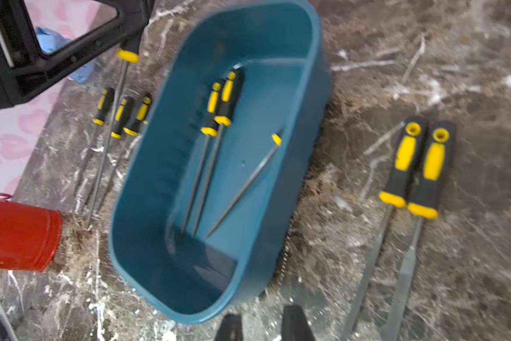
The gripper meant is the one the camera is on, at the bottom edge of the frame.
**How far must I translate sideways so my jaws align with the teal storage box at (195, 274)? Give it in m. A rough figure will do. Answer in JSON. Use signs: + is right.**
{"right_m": -0.06}

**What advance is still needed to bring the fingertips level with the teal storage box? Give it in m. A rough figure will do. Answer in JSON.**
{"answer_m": 0.14}

